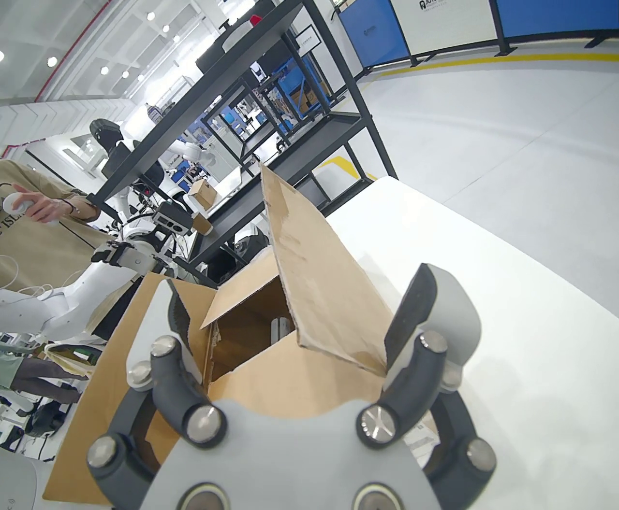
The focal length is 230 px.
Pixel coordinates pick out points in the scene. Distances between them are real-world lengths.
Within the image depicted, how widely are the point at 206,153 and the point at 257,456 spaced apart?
169.4 centimetres

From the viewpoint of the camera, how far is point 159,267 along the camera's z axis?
0.421m

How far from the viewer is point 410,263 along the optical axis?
15.97 inches

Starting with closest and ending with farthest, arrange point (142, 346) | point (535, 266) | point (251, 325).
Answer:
point (142, 346) → point (535, 266) → point (251, 325)

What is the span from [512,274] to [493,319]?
70 mm

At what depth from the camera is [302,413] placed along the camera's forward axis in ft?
0.612

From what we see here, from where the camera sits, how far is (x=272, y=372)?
233 millimetres

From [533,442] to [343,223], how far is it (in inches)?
19.53

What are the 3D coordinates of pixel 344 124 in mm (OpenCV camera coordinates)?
(126, -413, 753)

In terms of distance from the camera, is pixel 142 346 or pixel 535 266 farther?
pixel 535 266

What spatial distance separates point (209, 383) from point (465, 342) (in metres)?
0.291

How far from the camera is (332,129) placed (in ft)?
2.640

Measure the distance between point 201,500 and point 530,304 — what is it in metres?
0.364

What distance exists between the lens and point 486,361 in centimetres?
25.9

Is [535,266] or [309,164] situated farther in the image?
[309,164]

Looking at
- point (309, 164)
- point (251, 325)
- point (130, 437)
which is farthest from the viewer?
point (309, 164)

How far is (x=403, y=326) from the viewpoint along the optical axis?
0.086 m

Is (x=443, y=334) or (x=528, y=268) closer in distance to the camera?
(x=443, y=334)

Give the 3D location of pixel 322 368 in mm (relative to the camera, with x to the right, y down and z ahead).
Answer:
(15, 104, 205)

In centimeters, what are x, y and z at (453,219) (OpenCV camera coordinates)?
(26.4, -5.6, 41.1)

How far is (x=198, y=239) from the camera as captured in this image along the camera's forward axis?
3.070 ft

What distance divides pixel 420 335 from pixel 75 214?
1033 mm

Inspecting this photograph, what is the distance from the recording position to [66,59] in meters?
3.116
